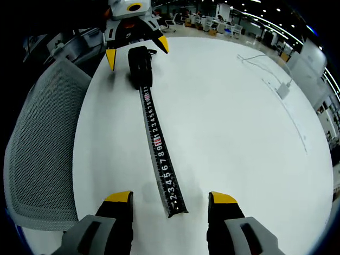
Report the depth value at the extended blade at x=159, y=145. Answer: Around 160 mm
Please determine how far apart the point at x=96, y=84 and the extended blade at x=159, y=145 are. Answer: Around 268 mm
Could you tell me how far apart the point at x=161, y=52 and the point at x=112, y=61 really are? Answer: Around 217 mm
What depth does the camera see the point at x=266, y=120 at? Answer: Around 195 mm
